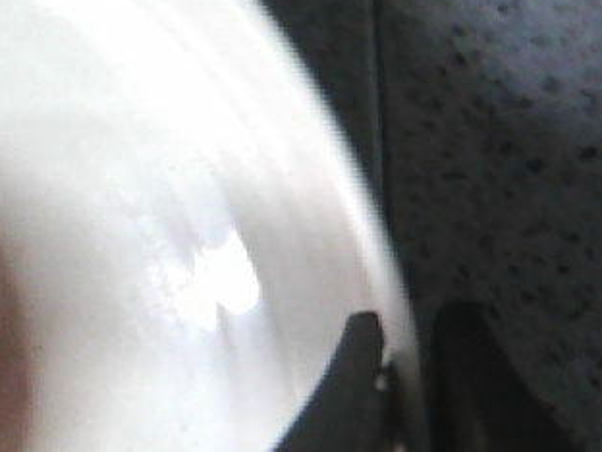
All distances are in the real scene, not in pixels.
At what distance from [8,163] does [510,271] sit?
85mm

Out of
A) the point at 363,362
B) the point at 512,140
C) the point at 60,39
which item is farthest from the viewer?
the point at 60,39

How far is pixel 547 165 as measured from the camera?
0.136 m

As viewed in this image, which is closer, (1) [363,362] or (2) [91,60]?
(1) [363,362]

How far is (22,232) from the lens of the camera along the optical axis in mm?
166

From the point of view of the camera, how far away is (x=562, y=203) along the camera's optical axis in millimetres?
137

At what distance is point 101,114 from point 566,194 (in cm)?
7.5

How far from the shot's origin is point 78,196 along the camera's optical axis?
16.1 cm

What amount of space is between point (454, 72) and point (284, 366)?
0.172ft

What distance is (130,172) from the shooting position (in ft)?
0.515

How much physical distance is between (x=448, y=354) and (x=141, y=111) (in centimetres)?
7.5

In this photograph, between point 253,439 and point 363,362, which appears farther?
point 253,439

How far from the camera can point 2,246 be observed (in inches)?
6.62

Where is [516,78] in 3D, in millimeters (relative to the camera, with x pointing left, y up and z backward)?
(-31, 21, -135)

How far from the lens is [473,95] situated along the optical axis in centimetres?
13.7

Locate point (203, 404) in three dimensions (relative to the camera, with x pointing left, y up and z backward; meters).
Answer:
(0.015, -0.028, -0.159)

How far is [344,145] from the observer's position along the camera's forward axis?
0.144 m

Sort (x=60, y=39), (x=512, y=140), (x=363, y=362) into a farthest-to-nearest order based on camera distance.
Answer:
(x=60, y=39)
(x=512, y=140)
(x=363, y=362)

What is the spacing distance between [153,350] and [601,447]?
0.236 ft

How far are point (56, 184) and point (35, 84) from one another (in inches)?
0.66

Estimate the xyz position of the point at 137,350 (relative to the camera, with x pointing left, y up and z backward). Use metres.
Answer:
(0.026, -0.020, -0.162)

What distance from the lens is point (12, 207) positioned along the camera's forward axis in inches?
6.54
